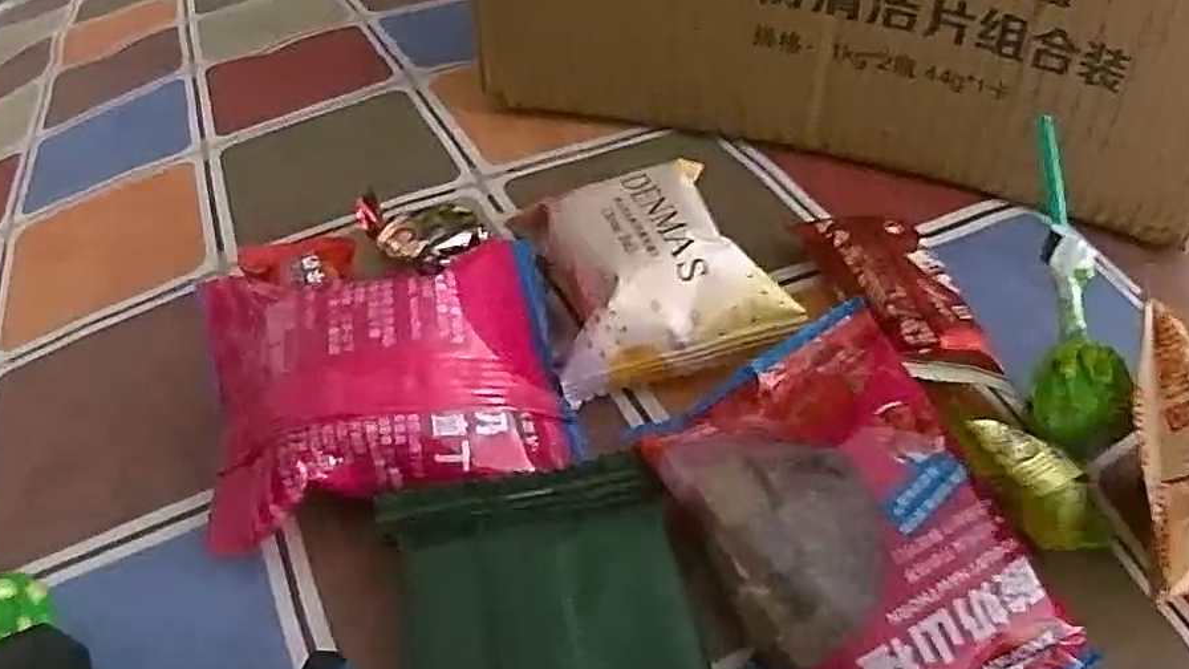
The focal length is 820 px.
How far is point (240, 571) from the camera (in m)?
0.14
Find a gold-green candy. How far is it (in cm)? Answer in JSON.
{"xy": [1034, 475], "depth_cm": 12.6}
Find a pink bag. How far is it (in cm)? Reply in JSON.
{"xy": [377, 382], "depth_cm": 13.5}
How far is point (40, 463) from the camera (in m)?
0.16
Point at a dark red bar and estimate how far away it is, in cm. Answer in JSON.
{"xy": [908, 290], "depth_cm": 15.8}
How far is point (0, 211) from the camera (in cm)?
24.0
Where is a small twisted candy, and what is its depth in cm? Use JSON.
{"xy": [423, 234], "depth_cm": 17.6}
